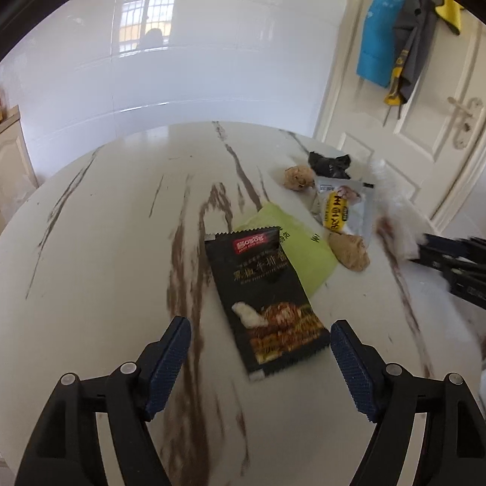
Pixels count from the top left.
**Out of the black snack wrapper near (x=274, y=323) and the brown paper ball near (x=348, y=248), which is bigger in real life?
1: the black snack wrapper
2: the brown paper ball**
1

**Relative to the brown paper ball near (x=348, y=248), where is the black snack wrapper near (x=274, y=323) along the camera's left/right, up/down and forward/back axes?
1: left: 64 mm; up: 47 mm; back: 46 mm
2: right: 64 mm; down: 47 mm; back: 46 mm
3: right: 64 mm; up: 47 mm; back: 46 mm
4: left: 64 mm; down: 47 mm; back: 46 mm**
4

